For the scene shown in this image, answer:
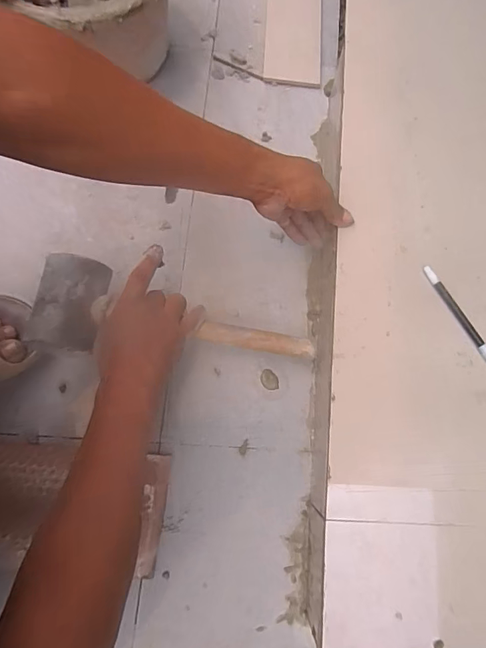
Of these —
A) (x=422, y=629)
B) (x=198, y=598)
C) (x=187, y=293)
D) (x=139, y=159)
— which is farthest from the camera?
(x=187, y=293)

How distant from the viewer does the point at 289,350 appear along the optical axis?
48.8 cm

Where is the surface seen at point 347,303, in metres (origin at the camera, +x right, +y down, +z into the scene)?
(0.121, -0.023, 0.449)

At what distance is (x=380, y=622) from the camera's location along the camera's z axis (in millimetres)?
371

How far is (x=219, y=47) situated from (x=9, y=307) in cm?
50.0

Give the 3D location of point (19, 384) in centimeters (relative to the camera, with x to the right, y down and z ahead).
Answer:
(-26.7, 7.5, 54.1)

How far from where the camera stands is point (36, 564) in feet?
1.04

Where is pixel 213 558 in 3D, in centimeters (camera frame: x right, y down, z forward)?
(-2.9, 27.4, 48.4)

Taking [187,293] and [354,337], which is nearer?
[354,337]

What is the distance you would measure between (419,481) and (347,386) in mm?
121

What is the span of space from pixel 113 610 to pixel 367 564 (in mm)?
231

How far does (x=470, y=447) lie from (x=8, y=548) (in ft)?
1.69

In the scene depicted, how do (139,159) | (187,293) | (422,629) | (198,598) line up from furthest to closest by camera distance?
(187,293) > (198,598) > (422,629) > (139,159)

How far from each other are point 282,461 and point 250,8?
27.64 inches

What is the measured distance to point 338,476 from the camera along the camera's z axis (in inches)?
16.01

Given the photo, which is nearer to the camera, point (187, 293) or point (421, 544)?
point (421, 544)

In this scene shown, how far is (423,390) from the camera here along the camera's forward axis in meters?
0.43

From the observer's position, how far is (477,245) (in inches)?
18.42

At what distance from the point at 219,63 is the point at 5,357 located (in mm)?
524

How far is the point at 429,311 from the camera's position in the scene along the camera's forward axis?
44.2 centimetres

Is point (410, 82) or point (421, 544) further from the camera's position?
point (410, 82)

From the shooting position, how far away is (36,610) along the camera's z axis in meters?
0.29

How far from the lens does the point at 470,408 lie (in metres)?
0.42
